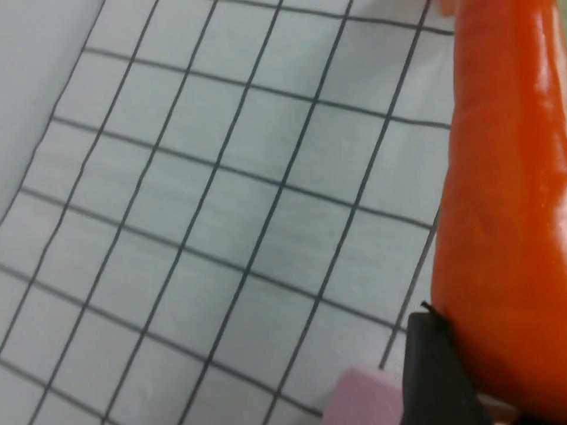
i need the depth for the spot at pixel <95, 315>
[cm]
30.6 centimetres.
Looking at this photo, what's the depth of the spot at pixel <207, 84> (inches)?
12.6 inches.
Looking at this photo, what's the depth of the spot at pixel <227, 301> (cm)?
28.0 centimetres.
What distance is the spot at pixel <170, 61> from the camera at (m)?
0.335 metres.
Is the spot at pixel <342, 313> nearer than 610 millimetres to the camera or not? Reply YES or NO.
YES.
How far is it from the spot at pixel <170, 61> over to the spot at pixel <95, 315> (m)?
0.157 metres.
